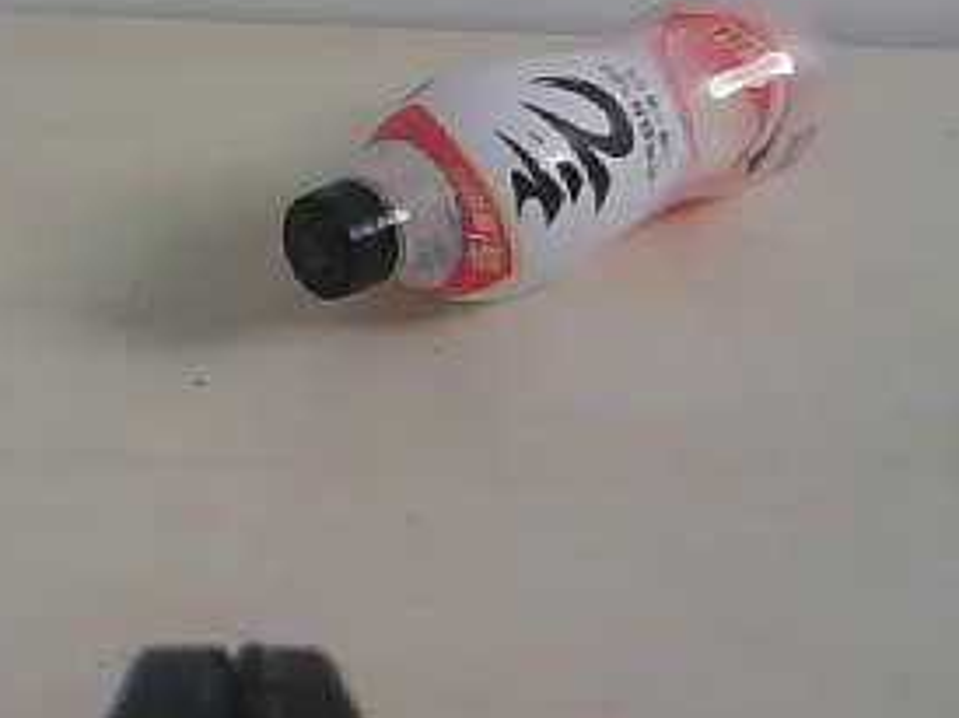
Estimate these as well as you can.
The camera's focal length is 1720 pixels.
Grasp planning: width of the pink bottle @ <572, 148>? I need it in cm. Looks like 5.8 centimetres.
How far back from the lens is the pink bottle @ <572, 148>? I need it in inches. The pink bottle @ <572, 148> sits about 18.6 inches away.
